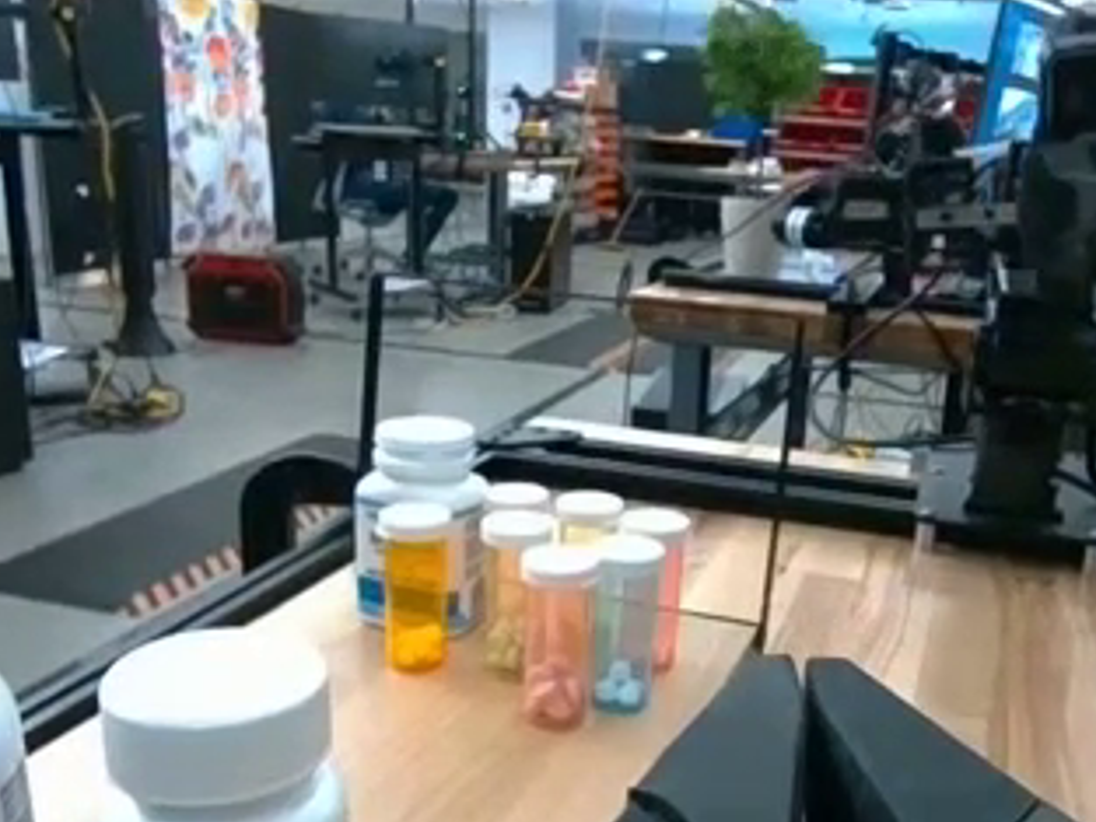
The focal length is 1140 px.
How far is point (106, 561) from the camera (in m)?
2.710
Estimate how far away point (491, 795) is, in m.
0.375
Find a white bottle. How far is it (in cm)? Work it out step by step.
Location: (222, 809)
Edge pixels: (110, 781), (337, 781)
Size in pixels = 337 − 110 = 227 px
True size ≈ 4.6 cm
Depth = focal length × true size ÷ size in pixels = 1140 × 4.6 ÷ 227 = 23.1 cm
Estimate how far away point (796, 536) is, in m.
0.760
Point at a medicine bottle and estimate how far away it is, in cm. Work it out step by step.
Location: (555, 564)
Edge pixels: (560, 547), (560, 729)
Size in pixels = 729 − 547 = 182 px
True size ≈ 6.8 cm
Depth = focal length × true size ÷ size in pixels = 1140 × 6.8 ÷ 182 = 42.6 cm
